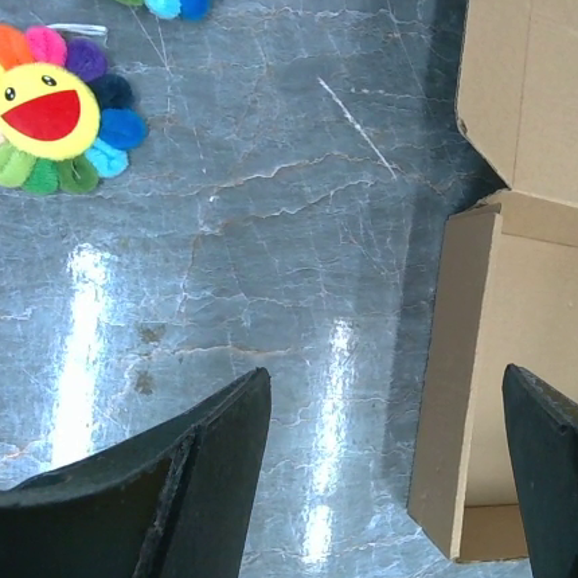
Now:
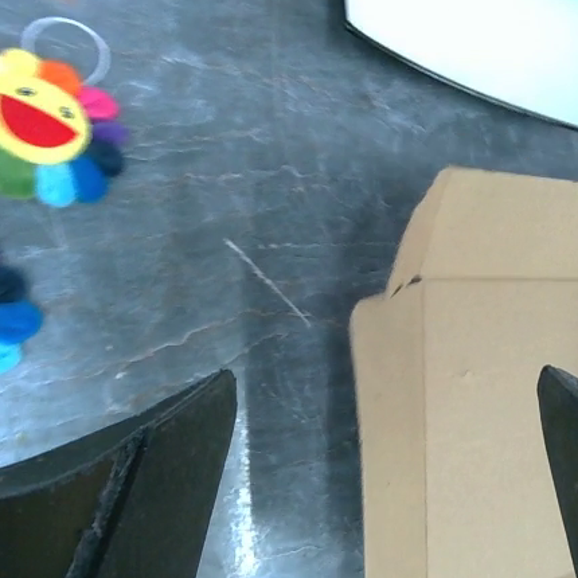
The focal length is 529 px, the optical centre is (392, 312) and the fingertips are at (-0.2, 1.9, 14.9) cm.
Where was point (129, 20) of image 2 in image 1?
out of view
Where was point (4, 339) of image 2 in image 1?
[113, 143]
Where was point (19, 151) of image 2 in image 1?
out of view
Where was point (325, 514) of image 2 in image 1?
[397, 369]
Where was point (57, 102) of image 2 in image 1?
out of view
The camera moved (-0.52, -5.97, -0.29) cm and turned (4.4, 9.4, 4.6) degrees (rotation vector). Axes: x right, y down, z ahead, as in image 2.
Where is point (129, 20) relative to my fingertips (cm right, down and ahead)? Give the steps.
In image 1: out of view, so can't triangulate
Depth ~ 25.9 cm
Right of the camera ~ -13.1 cm
Down from the camera ~ -14.5 cm
From the fingertips = (right, down, depth) - fingertips = (-13.1, -14.5, 25.9) - (-0.2, 1.9, 14.9) = (-12.9, -16.4, 11.0) cm
Would closing now pinch that exact spot? no
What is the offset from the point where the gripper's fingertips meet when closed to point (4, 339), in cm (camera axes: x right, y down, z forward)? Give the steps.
In image 1: (113, 143)
Lens distortion: small
Corrected for the turn = (113, 143) rotated by (-4.4, -9.4, -4.6) degrees = (-15, 199)
Parallax in y = 199 - 339 = -140 px
Pixels from centre = 199 - 312 = -113 px
Depth = (focal length * move down - pixels from centre * move ahead) / parallax = (529 * (-5.97) - (-113) * (-0.29)) / (-140) = (-3158.13 - 32.77) / (-140) = -3190.9 / (-140) = 22.8 cm
Right of the camera ~ -17.0 cm
Down from the camera ~ 1.2 cm
From the fingertips = (right, down, depth) - fingertips = (-17.0, 1.2, 22.8) - (-0.2, 1.9, 14.9) = (-16.8, -0.7, 7.9) cm
Would closing now pinch that exact spot? no
